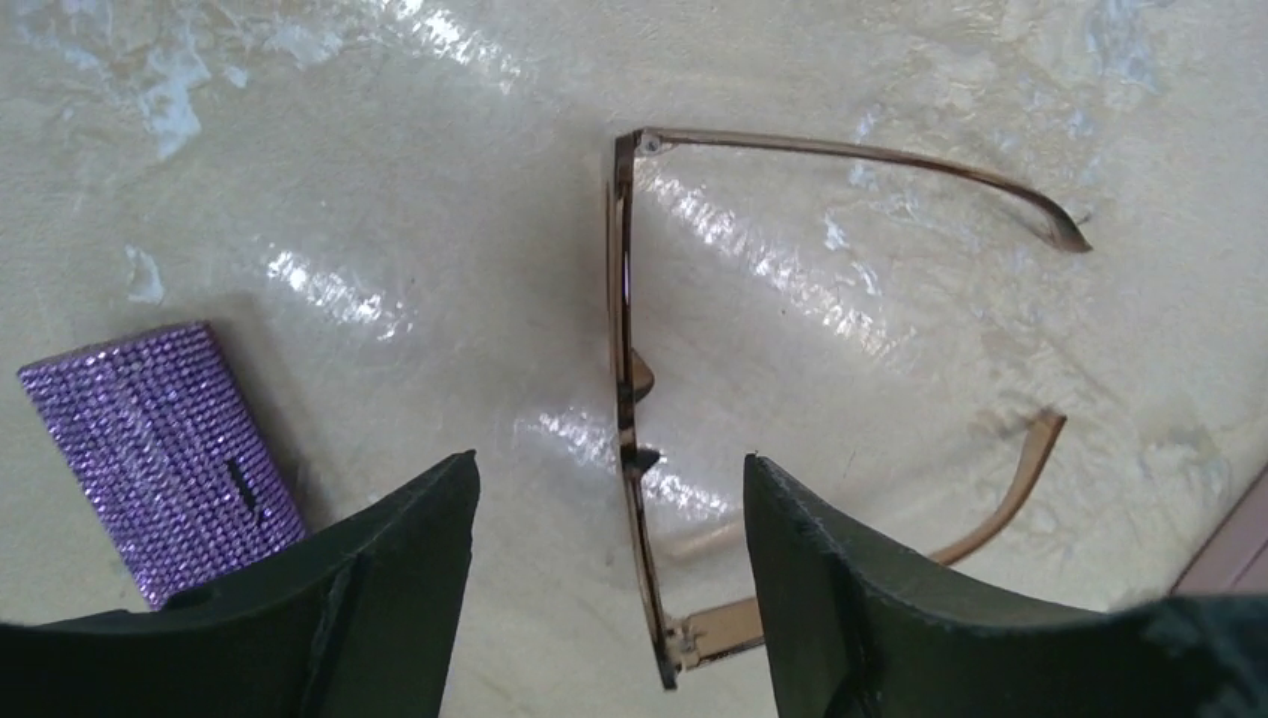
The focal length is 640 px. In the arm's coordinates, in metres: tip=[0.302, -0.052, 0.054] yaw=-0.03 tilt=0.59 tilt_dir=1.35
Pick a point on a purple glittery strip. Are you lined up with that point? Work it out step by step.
Purple glittery strip: at (138, 403)
Going straight down, the gripper lands at: (597, 407)
Offset right in the image ≈ -0.105 m
Offset up in the image ≈ 0.016 m
Image right, in the arm's axes = (cos(yaw), sin(yaw)) = (cos(-0.03), sin(-0.03)) = (1.000, -0.030)
Image up, in the arm's axes = (-sin(yaw), cos(yaw)) = (0.030, 1.000)
Move = offset right × image right + offset up × image up = -0.105 × (1.000, -0.030) + 0.016 × (0.030, 1.000) = (-0.105, 0.019) m
Goal = tip + move = (0.302, -0.052) + (-0.105, 0.019) = (0.197, -0.033) m
Length of the move = √((-0.105)² + 0.019²) = 0.107 m
Lined up (within 0.02 m)? 0.107 ≥ 0.02, so no
